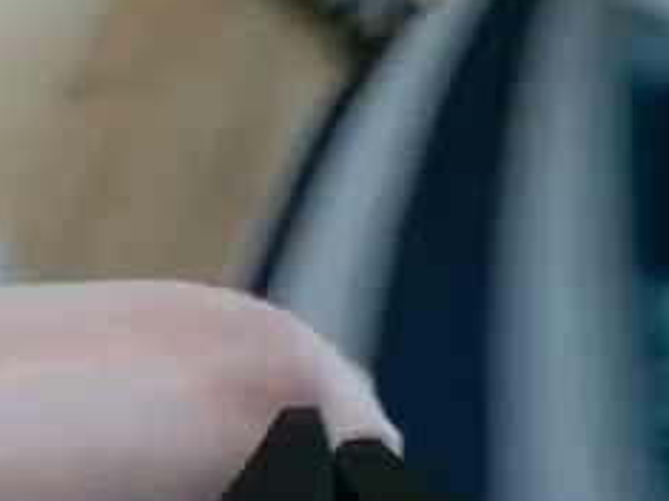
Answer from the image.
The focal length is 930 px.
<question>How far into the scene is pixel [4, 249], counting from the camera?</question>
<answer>37.5 cm</answer>
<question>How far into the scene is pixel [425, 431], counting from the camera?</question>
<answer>22.4 cm</answer>
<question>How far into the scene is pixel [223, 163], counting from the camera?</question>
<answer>49.1 cm</answer>
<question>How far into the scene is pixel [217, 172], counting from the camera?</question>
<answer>48.5 cm</answer>
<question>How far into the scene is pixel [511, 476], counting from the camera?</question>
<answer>20.3 cm</answer>
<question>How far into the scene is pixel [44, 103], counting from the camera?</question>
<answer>41.4 cm</answer>
